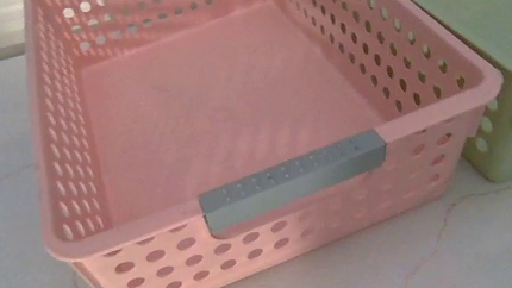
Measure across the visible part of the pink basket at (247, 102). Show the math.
Real span ~ 21.0 cm
Edge pixels: (37, 170), (425, 15)
Apparent span = sqrt((425 - 37)**2 + (170 - 15)**2) = 418 px
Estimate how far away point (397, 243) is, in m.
0.254
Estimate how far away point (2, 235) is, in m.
0.312
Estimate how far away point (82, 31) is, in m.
0.399
